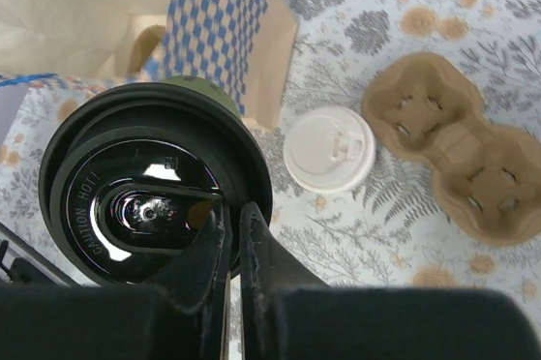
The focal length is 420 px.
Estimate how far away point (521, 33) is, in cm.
46.8
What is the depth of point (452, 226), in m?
0.456
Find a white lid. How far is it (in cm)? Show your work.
Pixel: (330, 138)
Edge pixels: (284, 150), (375, 150)
Span in the image = 375 - 284 = 91 px
Physical span ≈ 8.8 cm
Distance from the camera = focal length * physical span / span in the image = 420 * 8.8 / 91 = 40.6 cm
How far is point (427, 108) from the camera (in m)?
0.475
